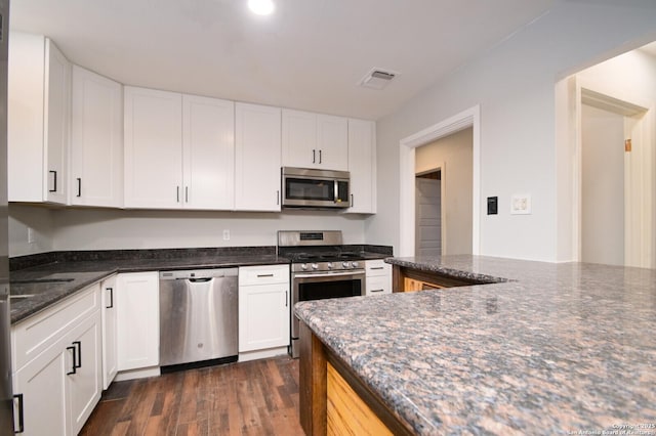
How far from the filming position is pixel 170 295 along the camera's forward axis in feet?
7.51

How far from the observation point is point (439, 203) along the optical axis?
181 inches

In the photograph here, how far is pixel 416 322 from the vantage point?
626mm

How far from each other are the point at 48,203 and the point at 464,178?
403 cm

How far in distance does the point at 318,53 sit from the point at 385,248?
2049 mm

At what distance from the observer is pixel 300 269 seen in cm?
267

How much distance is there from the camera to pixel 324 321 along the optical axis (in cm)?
65

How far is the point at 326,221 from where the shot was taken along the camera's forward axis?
3463 millimetres

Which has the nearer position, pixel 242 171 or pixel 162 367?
pixel 162 367

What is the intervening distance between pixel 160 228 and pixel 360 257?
2051mm

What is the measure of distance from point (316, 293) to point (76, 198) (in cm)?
210

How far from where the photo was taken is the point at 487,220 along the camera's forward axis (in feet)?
6.35

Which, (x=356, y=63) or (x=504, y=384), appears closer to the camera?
(x=504, y=384)

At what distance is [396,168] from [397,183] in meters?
0.17

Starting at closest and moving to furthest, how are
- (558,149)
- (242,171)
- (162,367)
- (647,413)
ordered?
(647,413)
(558,149)
(162,367)
(242,171)

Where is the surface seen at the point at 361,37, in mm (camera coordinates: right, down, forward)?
(218, -1181, 1838)

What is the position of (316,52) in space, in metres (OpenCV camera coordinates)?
(-0.08, -1.18, 2.01)

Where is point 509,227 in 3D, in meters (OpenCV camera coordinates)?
(1.15, 0.06, 1.79)

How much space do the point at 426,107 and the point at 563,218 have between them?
1461mm

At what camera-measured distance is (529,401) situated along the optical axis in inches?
13.4

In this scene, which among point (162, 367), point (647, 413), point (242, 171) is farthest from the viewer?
point (242, 171)

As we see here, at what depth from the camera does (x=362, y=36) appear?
183cm

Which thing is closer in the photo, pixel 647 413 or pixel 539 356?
pixel 647 413
